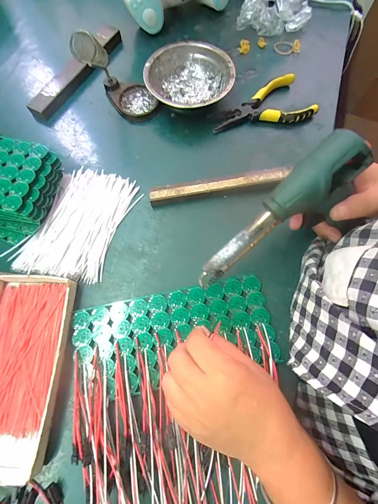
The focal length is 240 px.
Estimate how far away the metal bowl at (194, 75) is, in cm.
35.5
